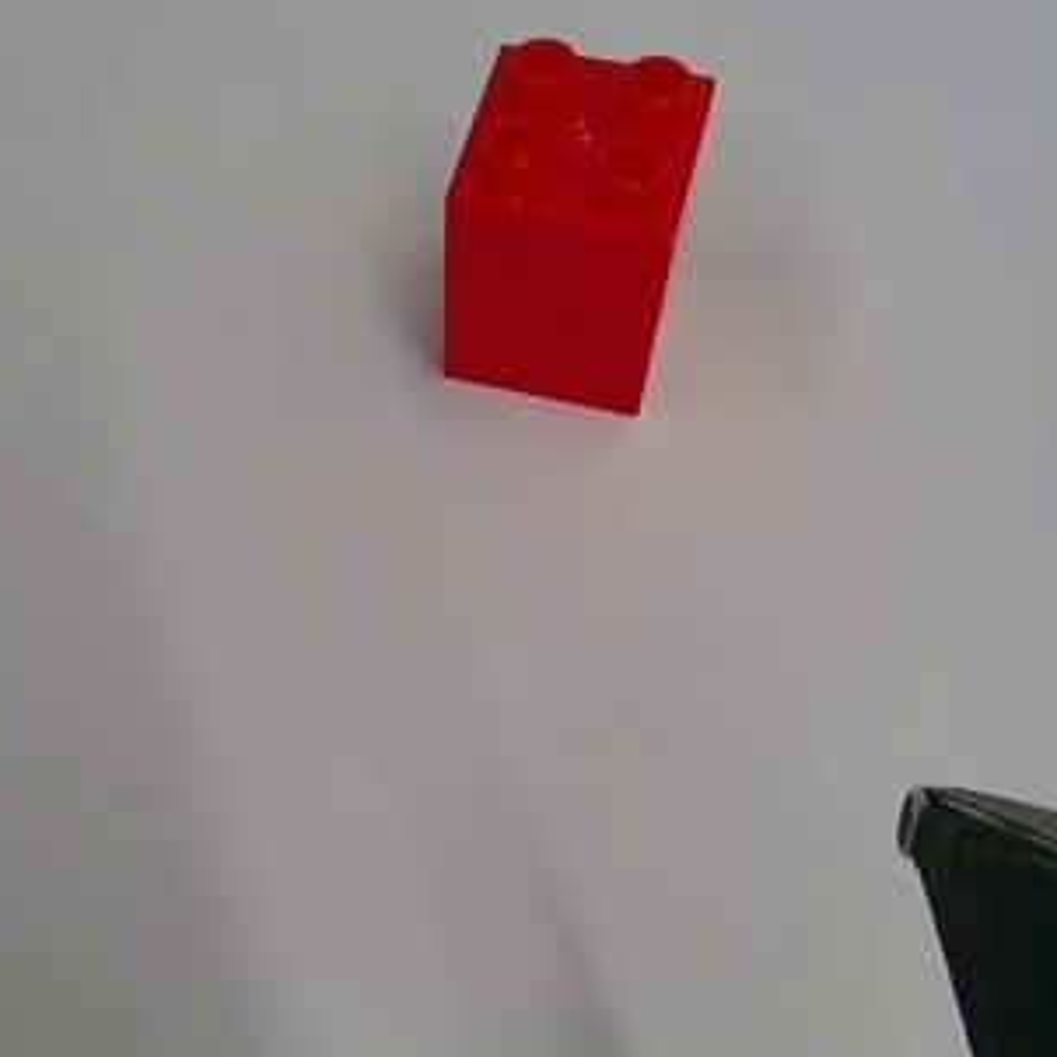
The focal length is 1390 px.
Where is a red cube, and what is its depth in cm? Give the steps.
Pixel: (568, 222)
Edge pixels: (521, 395), (600, 58)
Apparent span = sqrt((600 - 521)^2 + (395 - 58)^2) = 346 px
Actual span: about 4.8 cm
Distance = focal length * actual span / apparent span = 1390 * 4.8 / 346 = 19.3 cm
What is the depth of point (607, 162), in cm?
18.2
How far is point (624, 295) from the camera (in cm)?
19.0
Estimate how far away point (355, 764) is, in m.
0.179
